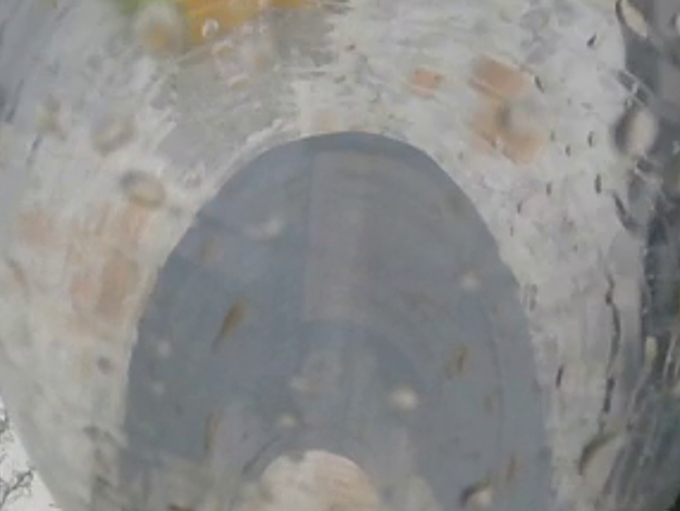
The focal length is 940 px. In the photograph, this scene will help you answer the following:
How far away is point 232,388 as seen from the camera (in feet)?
0.213

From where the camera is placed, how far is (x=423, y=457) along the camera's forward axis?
0.210ft

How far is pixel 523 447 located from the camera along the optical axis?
0.064 m

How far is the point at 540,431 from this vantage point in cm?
6.4

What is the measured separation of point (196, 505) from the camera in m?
0.067
